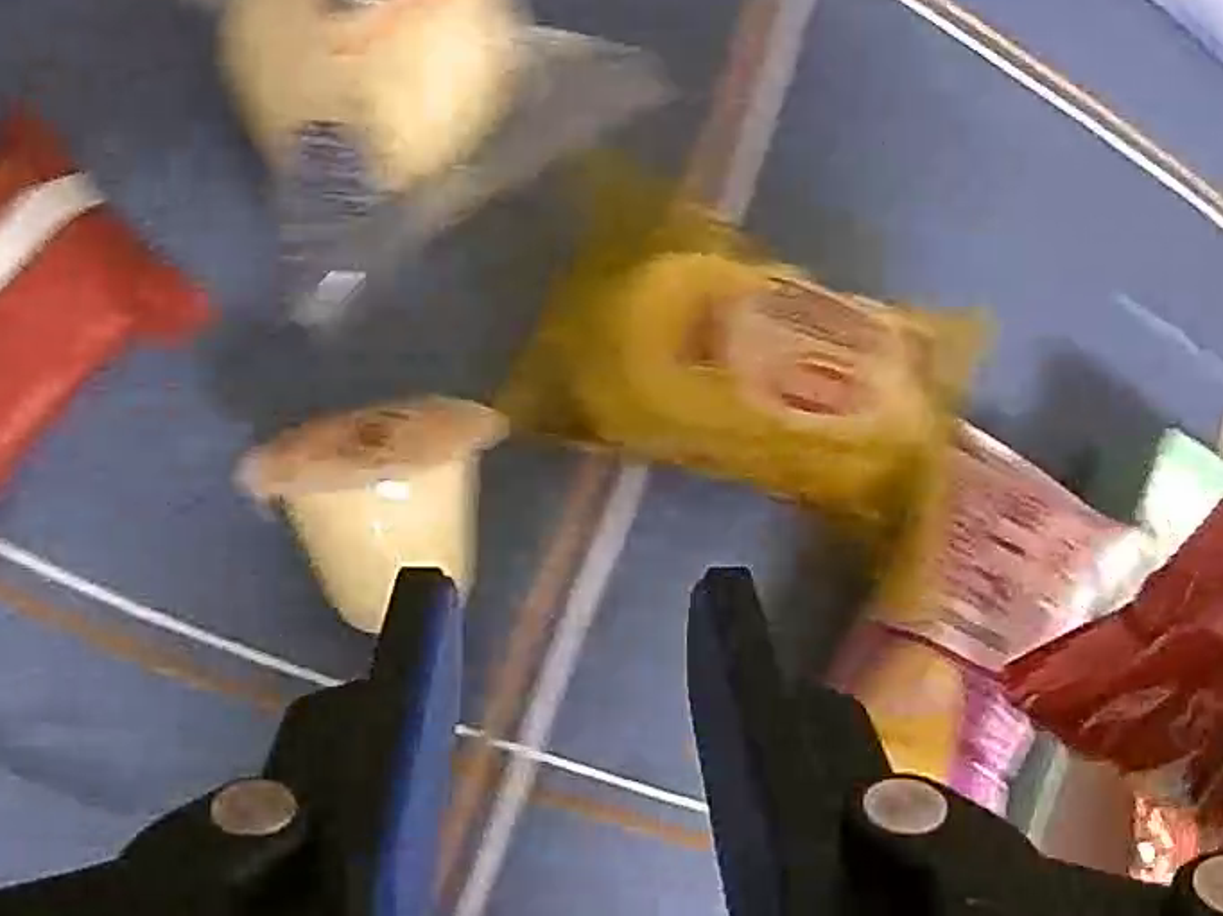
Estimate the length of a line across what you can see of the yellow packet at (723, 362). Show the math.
Actual size ~ 8.8 cm
Edges: (552, 294), (935, 447)
Size in pixels = sqrt((935 - 552)**2 + (447 - 294)**2) = 412 px
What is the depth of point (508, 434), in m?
0.234
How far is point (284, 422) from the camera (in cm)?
21.9
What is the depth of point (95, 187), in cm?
21.4
